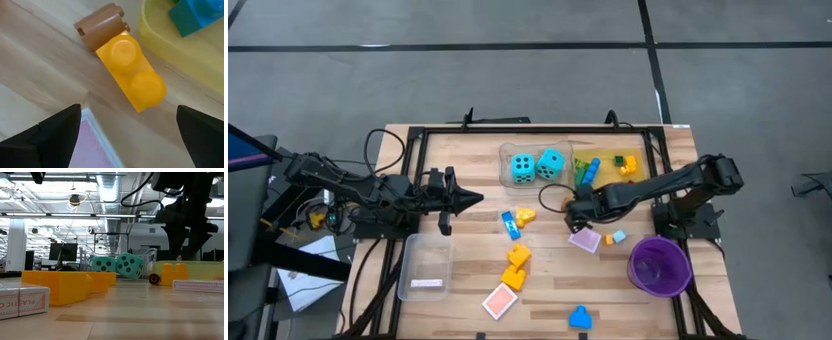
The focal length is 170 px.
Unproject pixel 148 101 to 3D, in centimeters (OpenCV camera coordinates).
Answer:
(2.7, 1.2, 12.2)

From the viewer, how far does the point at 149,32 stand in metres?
0.148

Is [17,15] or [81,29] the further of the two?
[17,15]

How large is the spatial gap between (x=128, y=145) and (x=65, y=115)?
0.114 metres

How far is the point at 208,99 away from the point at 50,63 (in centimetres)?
17.1

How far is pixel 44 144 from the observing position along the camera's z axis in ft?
0.205

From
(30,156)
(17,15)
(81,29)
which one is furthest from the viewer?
(17,15)

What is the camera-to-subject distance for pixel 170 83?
0.579 ft

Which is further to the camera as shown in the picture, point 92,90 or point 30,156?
point 92,90

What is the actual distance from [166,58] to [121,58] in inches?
2.92

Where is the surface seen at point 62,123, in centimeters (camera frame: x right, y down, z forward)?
(-2.3, 1.8, 7.7)

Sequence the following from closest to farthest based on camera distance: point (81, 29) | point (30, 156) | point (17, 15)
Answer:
point (30, 156) → point (81, 29) → point (17, 15)

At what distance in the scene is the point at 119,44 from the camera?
121 mm

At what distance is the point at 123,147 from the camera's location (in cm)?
18.0

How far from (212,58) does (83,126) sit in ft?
0.503

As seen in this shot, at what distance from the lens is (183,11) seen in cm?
14.5

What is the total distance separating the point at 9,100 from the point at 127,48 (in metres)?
0.136

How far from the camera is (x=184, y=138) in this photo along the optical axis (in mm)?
96

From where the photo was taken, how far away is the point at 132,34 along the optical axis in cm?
17.2

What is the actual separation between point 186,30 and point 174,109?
8.0 centimetres

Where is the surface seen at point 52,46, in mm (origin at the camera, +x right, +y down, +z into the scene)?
(-61, -39, 172)

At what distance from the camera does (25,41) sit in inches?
6.74
